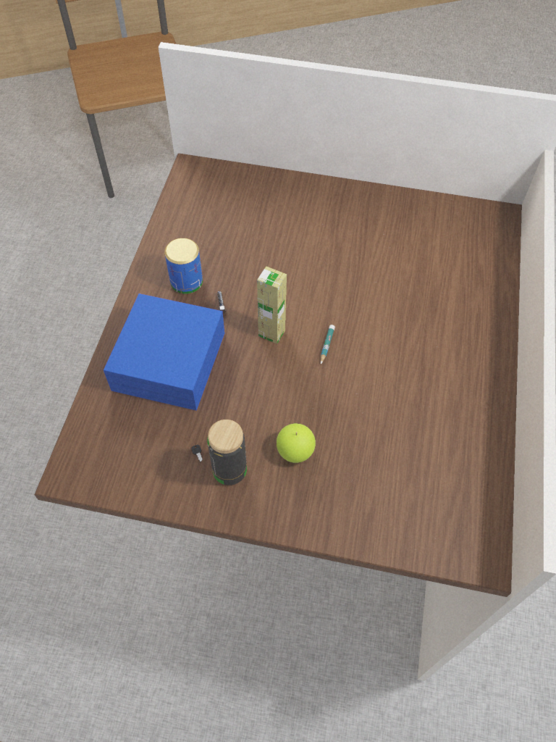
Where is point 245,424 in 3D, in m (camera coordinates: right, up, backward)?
(-0.065, -0.108, -1.388)

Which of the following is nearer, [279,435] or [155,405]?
[279,435]

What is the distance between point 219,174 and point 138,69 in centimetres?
126.4

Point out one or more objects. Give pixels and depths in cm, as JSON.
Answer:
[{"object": "can", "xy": [184, 265], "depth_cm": 147.8}, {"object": "box", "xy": [166, 351], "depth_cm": 138.3}]

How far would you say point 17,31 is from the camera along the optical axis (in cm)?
327.8

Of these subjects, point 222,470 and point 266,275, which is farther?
point 266,275

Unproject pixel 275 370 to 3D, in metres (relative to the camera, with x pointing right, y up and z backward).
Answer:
(-0.005, 0.001, -1.457)

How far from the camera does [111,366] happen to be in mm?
1363

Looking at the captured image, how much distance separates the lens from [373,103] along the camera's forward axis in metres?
1.57

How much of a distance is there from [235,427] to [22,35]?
292.7 cm

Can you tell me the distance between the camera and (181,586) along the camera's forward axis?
6.968 ft

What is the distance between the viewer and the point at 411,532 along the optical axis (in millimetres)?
1272

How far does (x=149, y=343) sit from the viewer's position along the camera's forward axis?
1.39 m

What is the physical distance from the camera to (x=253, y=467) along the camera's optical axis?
1.34 metres

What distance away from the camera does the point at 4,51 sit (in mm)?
3335

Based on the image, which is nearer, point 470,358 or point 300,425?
point 300,425

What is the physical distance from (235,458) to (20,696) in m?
1.25

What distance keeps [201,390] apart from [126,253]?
5.237ft
